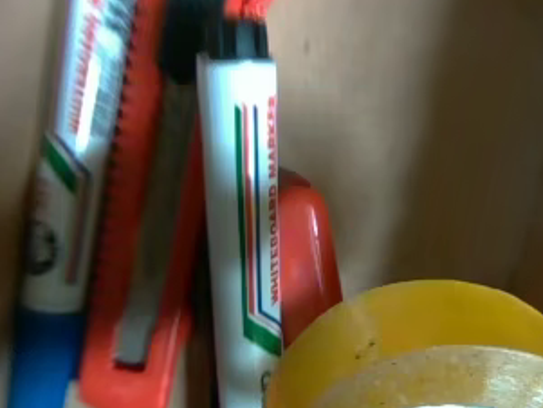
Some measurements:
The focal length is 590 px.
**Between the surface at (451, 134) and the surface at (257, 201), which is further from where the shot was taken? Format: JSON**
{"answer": "surface at (451, 134)"}

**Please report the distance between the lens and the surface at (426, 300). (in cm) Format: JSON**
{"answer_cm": 8.6}

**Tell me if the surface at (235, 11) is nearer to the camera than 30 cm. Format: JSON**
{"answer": true}

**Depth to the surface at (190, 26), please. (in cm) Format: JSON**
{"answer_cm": 13.2}

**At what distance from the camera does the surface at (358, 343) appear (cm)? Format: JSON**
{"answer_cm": 8.3}

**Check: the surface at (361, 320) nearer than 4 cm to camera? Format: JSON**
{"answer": false}

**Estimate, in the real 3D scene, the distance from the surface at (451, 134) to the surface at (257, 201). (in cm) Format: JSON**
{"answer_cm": 6.6}

